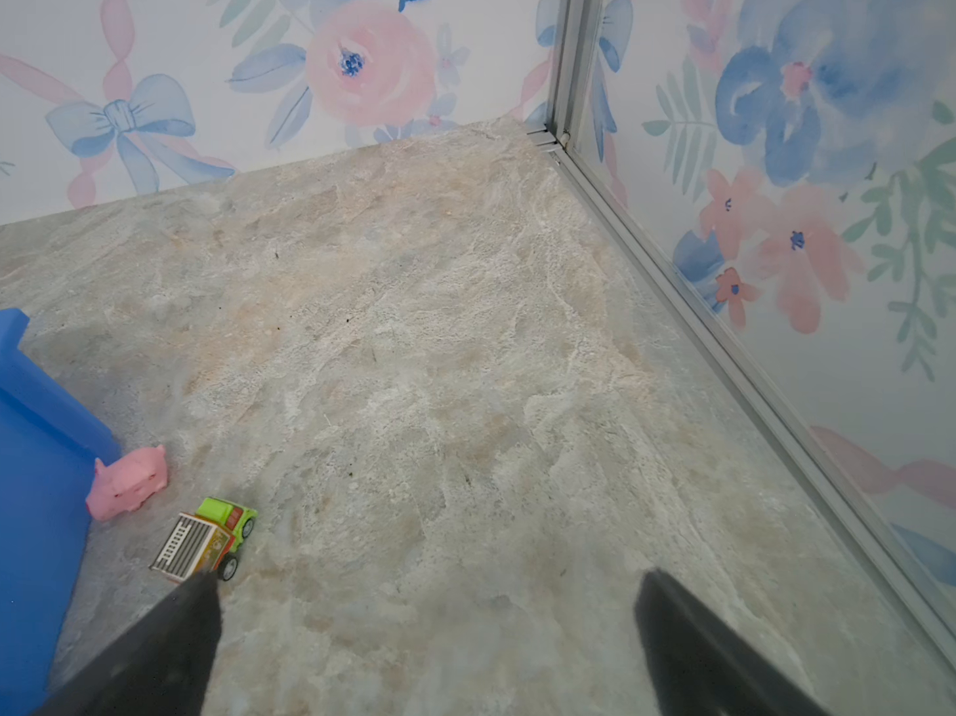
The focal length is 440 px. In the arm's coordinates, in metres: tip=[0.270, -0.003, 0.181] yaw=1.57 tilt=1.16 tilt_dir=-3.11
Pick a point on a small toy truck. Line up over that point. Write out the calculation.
Small toy truck: at (202, 545)
Where the gripper would land: (453, 675)
Error right in the picture ≈ -0.133 m
Error up in the picture ≈ 0.054 m
Picture right, in the arm's axes = (cos(yaw), sin(yaw)) = (cos(1.57), sin(1.57)) = (0.001, 1.000)
Picture up, in the arm's axes = (-sin(yaw), cos(yaw)) = (-1.000, 0.001)
Move = error right × picture right + error up × picture up = -0.133 × (0.001, 1.000) + 0.054 × (-1.000, 0.001) = (-0.054, -0.133) m
Goal = tip + move = (0.270, -0.003) + (-0.054, -0.133) = (0.216, -0.136) m
Distance to move = √((-0.054)² + (-0.133)²) = 0.144 m
Lined up already (within 0.02 m)? 0.144 ≥ 0.02, so no
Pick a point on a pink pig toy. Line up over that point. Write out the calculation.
Pink pig toy: at (132, 479)
Where the gripper would land: (453, 675)
Error right in the picture ≈ -0.198 m
Error up in the picture ≈ 0.097 m
Picture right, in the arm's axes = (cos(yaw), sin(yaw)) = (cos(1.57), sin(1.57)) = (0.001, 1.000)
Picture up, in the arm's axes = (-sin(yaw), cos(yaw)) = (-1.000, 0.001)
Move = error right × picture right + error up × picture up = -0.198 × (0.001, 1.000) + 0.097 × (-1.000, 0.001) = (-0.097, -0.198) m
Goal = tip + move = (0.270, -0.003) + (-0.097, -0.198) = (0.173, -0.201) m
Distance to move = √((-0.097)² + (-0.198)²) = 0.220 m
Lined up already (within 0.02 m)? 0.220 ≥ 0.02, so no
